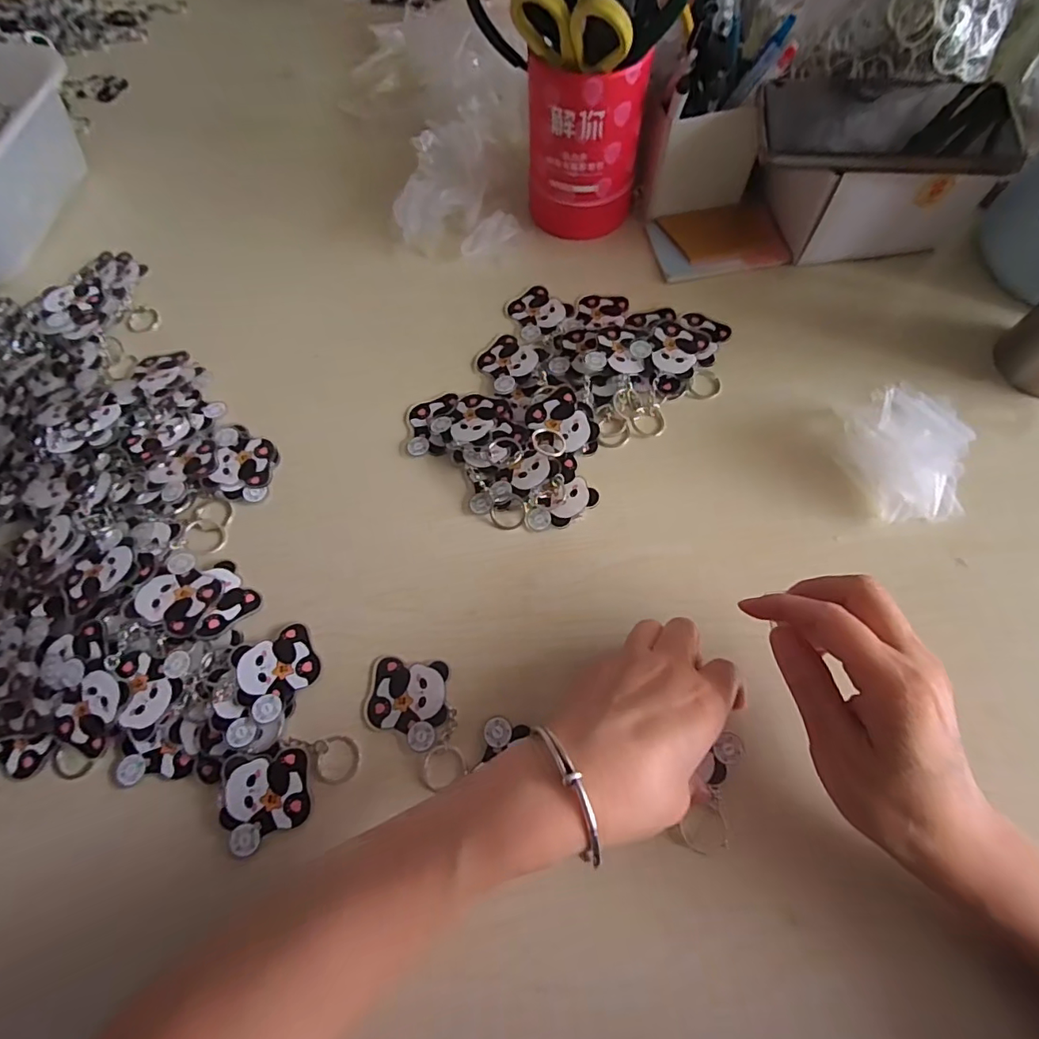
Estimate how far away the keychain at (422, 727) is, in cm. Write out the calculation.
Opposite edges: (400, 658), (424, 788)
True size: about 7.7 cm
Size in pixels = sqrt((424 - 400)^2 + (788 - 658)^2) = 132 px
Focal length: about 510 px
Depth = focal length * true size / size in pixels = 510 * 7.7 / 132 = 29.8 cm
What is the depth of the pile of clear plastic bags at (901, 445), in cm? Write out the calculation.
Opposite edges: (905, 386), (905, 522)
True size: about 8.6 cm
Size in pixels = 522 - 386 = 136 px
Depth = focal length * true size / size in pixels = 510 * 8.6 / 136 = 32.2 cm
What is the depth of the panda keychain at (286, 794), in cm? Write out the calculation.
Opposite edges: (220, 827), (355, 742)
True size: about 8.9 cm
Size in pixels = sqrt((355 - 220)^2 + (827 - 742)^2) = 160 px
Depth = focal length * true size / size in pixels = 510 * 8.9 / 160 = 28.4 cm
